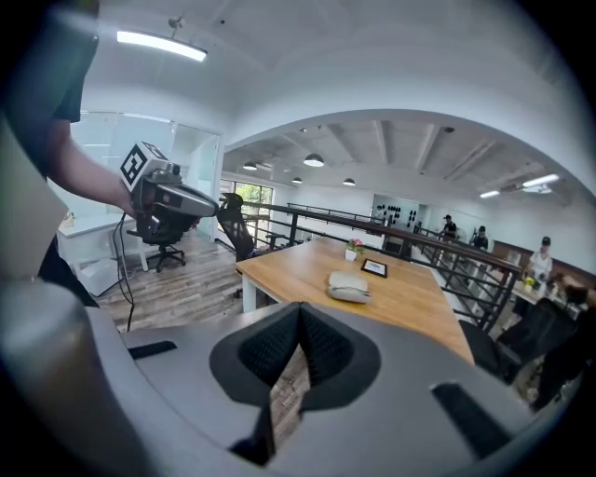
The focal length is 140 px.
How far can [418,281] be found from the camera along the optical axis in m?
0.676

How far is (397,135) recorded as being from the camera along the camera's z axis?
3127mm

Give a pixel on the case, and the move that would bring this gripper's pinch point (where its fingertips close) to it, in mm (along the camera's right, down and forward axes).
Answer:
(350,287), offset (206, 152, 414)

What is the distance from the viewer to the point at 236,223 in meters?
1.378

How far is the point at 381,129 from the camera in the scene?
118.78 inches

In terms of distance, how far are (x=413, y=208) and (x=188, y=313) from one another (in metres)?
7.401

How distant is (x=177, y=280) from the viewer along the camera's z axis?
143.6cm

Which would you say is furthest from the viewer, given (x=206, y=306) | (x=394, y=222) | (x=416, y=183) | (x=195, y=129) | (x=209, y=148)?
(x=394, y=222)

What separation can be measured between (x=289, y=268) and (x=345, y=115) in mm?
1685

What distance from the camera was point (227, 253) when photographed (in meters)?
2.554

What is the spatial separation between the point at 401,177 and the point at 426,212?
6.127ft

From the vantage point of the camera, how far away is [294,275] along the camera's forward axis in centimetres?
62.1

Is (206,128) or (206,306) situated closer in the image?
(206,306)

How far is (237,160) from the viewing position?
4929mm

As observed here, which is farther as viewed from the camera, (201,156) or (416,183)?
(416,183)

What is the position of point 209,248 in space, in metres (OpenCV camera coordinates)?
(-1.888, 0.263, 2.626)

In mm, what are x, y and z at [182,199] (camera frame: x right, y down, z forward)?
(-168, -51, 164)

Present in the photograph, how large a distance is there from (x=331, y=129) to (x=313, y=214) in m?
3.519
